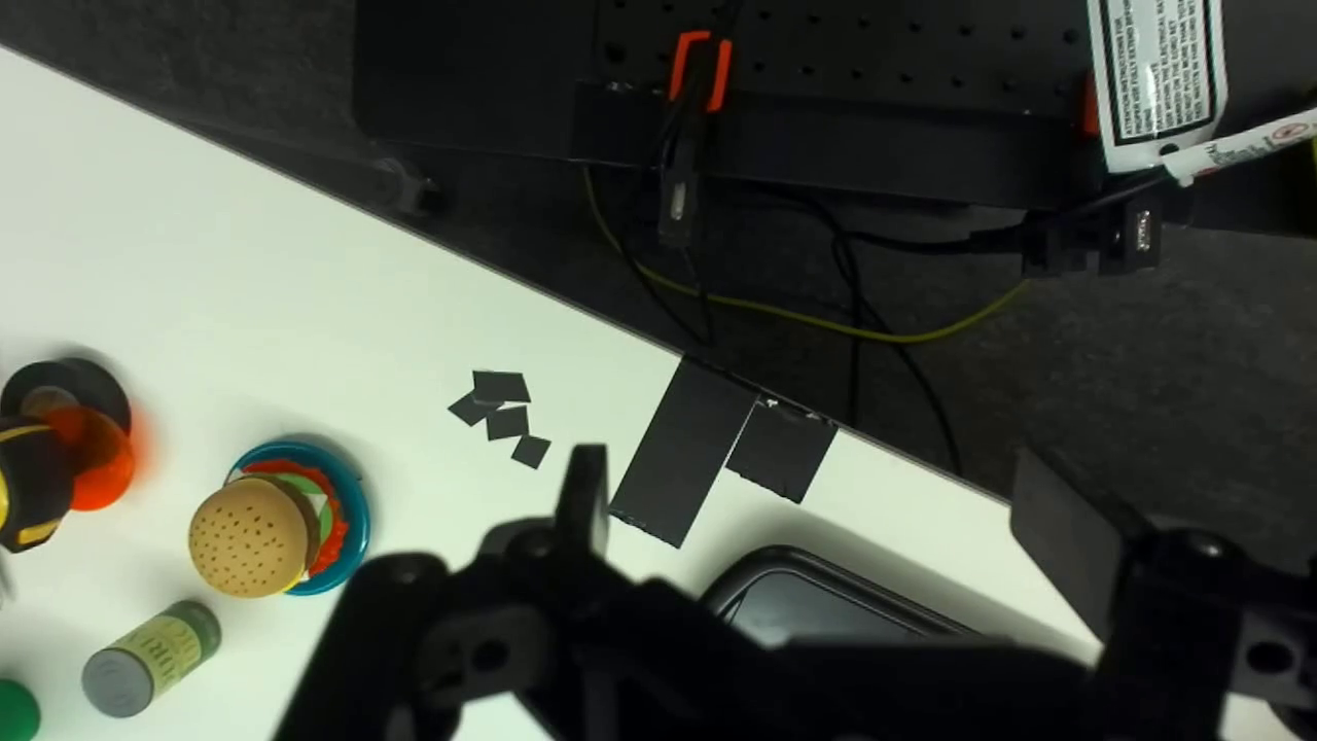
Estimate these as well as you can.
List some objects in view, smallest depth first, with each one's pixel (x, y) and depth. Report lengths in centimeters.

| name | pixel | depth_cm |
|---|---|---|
| toy hamburger | [290, 517] | 42.2 |
| black tape roll | [36, 473] | 42.9 |
| black tray | [779, 595] | 43.3 |
| green spice jar | [122, 678] | 43.6 |
| black tape strip | [780, 448] | 44.6 |
| black tape strip | [688, 438] | 45.0 |
| small black square | [490, 387] | 45.7 |
| small black square | [508, 422] | 45.9 |
| small black square | [471, 412] | 46.0 |
| small black square | [530, 451] | 46.1 |
| blue plate | [355, 510] | 46.5 |
| black tape roll | [85, 382] | 46.8 |

